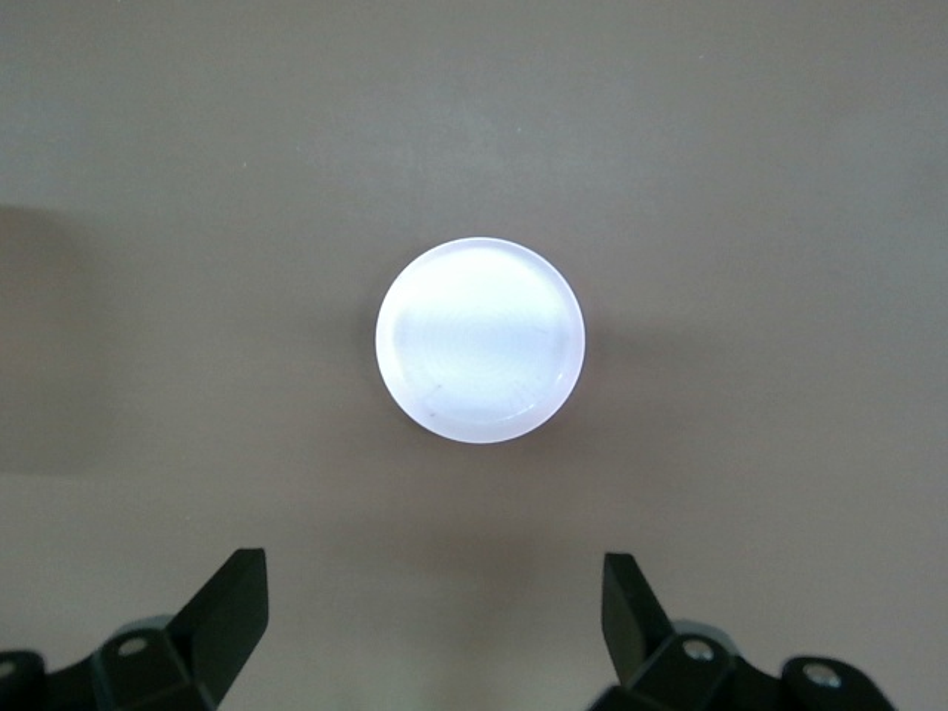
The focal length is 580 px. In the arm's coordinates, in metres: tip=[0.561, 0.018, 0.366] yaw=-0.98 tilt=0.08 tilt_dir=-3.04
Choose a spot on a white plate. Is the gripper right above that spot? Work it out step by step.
White plate: pixel (479, 329)
Where the gripper would land: (476, 350)
Error right in the picture ≈ 0.003 m
Error up in the picture ≈ 0.019 m
Picture right, in the arm's axes = (cos(yaw), sin(yaw)) = (cos(-0.98), sin(-0.98)) = (0.557, -0.830)
Picture up, in the arm's axes = (-sin(yaw), cos(yaw)) = (0.830, 0.557)
Move = error right * picture right + error up * picture up = 0.003 * (0.557, -0.830) + 0.019 * (0.830, 0.557) = (0.017, 0.008) m
Goal = tip + move = (0.561, 0.018) + (0.017, 0.008) = (0.578, 0.026) m
Length of the move = sqrt(0.017^2 + 0.008^2) = 0.019 m
Lined up (within 0.02 m)? 0.019 < 0.02, so yes
